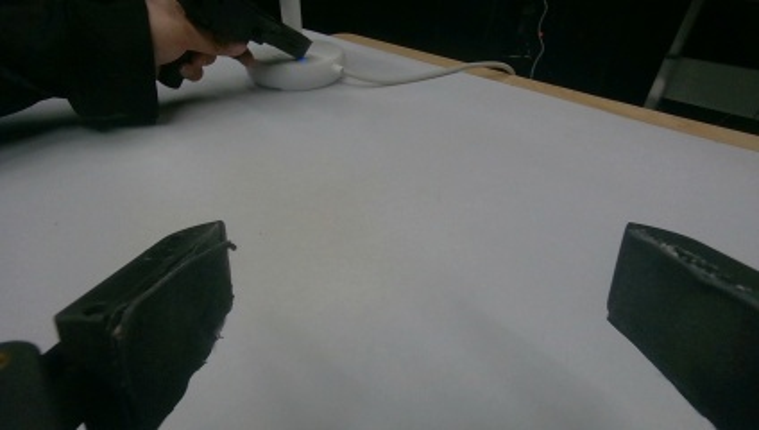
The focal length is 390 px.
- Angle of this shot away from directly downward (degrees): 52
